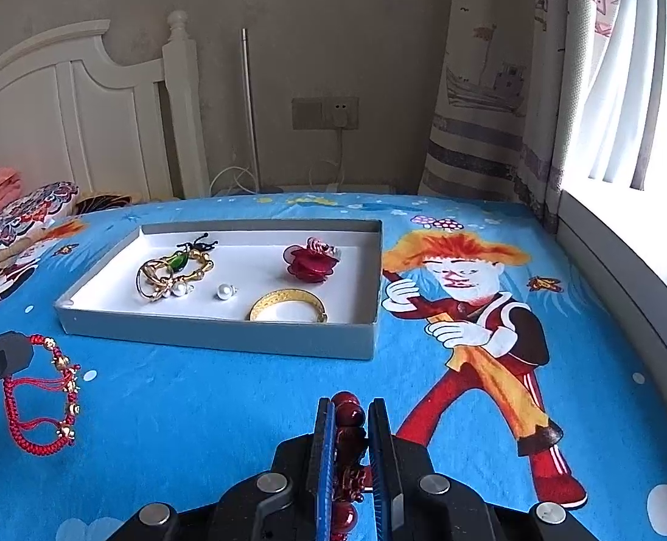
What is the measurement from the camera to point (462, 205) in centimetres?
50.5

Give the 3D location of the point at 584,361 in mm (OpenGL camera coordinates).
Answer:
(196, -66, -240)

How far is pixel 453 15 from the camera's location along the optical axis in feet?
1.984

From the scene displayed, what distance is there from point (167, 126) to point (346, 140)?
52.0 cm

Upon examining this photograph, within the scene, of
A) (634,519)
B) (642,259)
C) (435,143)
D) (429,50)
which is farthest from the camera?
(429,50)

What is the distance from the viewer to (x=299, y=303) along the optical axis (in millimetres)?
310

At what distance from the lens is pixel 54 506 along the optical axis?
0.489 feet

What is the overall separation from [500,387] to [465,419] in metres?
0.040

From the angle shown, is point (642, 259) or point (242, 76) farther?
point (242, 76)

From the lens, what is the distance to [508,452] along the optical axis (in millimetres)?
183

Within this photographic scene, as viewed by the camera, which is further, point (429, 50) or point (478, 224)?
point (429, 50)

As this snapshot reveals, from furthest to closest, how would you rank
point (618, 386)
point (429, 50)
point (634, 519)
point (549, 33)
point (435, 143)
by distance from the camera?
point (429, 50), point (435, 143), point (549, 33), point (618, 386), point (634, 519)

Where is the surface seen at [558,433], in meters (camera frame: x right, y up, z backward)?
(0.142, -0.099, -0.189)

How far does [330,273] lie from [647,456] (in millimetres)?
289

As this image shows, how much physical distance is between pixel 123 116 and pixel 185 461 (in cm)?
109.4

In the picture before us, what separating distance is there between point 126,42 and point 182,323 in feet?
3.529

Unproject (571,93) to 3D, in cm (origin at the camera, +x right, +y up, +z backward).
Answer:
(27.0, 21.8, -33.9)

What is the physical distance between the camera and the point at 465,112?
62.6 centimetres

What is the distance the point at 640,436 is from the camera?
0.569 feet

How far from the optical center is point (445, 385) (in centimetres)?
23.2

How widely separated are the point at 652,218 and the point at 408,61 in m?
0.721

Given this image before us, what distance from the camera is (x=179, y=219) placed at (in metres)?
0.488

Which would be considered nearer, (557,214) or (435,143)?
(557,214)
